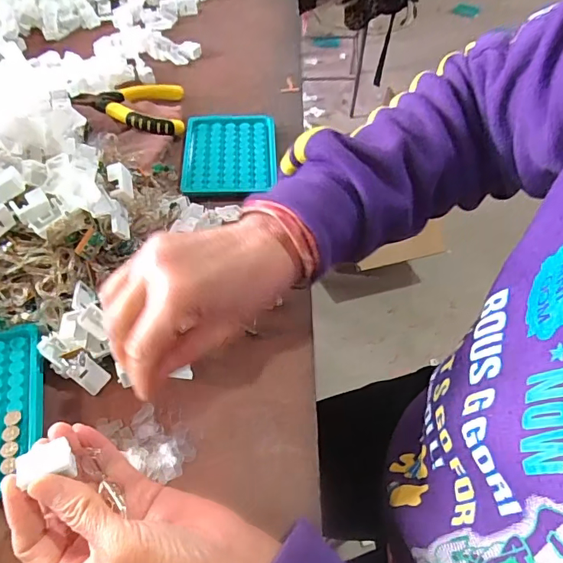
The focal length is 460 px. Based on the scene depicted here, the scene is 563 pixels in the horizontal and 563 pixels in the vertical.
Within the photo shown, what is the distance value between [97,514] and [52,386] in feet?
0.52

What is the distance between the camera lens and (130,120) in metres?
0.54

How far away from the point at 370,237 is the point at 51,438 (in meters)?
0.24

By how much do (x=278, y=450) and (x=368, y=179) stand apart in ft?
0.60

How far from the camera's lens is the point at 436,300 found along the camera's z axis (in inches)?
51.86

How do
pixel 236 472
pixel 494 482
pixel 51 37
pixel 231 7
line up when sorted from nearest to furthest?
pixel 494 482 < pixel 236 472 < pixel 51 37 < pixel 231 7

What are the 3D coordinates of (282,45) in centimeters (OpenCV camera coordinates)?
(-0.7, -30.6, 70.7)

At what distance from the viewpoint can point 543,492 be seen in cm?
19.0

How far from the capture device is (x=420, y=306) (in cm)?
131.2

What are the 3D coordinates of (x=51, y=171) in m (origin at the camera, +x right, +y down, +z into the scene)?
(-0.179, -0.079, 0.357)

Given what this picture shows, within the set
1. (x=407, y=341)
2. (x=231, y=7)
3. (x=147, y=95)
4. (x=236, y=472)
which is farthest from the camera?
(x=407, y=341)

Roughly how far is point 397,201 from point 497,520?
0.638 feet

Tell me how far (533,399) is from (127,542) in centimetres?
20.0

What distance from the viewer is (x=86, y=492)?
19.9cm

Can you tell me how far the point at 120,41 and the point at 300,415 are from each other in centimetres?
60.5

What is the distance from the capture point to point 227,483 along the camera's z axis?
274 mm

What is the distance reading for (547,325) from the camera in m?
0.23

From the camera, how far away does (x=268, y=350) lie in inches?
13.79

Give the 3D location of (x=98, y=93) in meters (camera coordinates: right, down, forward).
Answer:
(-0.210, -0.201, 0.549)

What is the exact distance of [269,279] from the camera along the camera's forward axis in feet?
0.88

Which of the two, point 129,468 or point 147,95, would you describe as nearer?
point 129,468

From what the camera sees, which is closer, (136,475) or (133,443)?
(136,475)

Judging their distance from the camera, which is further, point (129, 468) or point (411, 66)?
point (411, 66)
